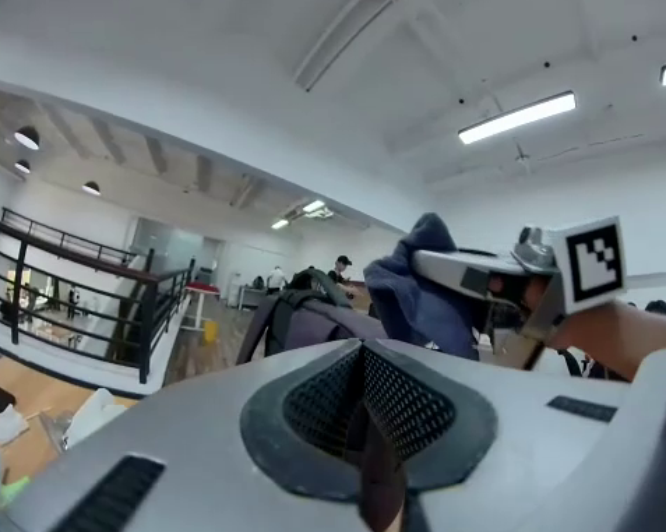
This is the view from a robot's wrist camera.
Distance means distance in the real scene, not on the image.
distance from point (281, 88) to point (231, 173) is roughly 2.79 meters
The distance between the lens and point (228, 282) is 4.99 meters.
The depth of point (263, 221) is 5.36 meters.
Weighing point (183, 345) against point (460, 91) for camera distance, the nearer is point (460, 91).
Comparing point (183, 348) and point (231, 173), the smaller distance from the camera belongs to point (183, 348).
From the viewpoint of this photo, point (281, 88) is 1.89 meters away.
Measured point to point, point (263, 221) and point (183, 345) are 3.58 meters apart.
